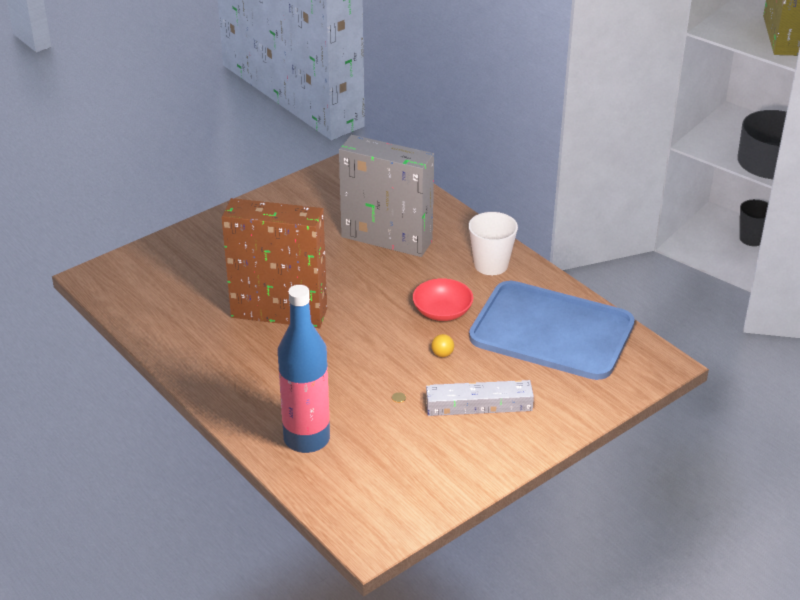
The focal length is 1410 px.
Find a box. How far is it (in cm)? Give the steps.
Pixel: (479, 398)
Edge pixels: (426, 400), (532, 395)
Size in the image = √((532 − 426)² + (400 − 395)²) = 106 px
Actual size ≈ 17.5 cm
Distance from the camera = focal length × actual size ÷ size in the image = 1410 × 17.5 ÷ 106 = 232.8 cm
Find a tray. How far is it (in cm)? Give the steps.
Pixel: (552, 329)
Edge pixels: (482, 309), (623, 348)
Size in the image = √((623 − 482)² + (348 − 309)²) = 146 px
Actual size ≈ 26.3 cm
Distance from the camera = focal length × actual size ÷ size in the image = 1410 × 26.3 ÷ 146 = 254.0 cm
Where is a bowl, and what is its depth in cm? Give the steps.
Pixel: (443, 299)
Edge pixels: (413, 299), (472, 299)
Size in the image = 472 − 413 = 59 px
Actual size ≈ 10.6 cm
Distance from the camera = focal length × actual size ÷ size in the image = 1410 × 10.6 ÷ 59 = 253.3 cm
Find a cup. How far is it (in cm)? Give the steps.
Pixel: (492, 241)
Edge pixels: (493, 212), (493, 274)
Size in the image = 274 − 212 = 62 px
Actual size ≈ 11.7 cm
Distance from the camera = focal length × actual size ÷ size in the image = 1410 × 11.7 ÷ 62 = 266.1 cm
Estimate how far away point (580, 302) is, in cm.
254.9
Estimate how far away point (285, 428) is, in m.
2.252
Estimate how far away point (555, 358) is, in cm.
243.9
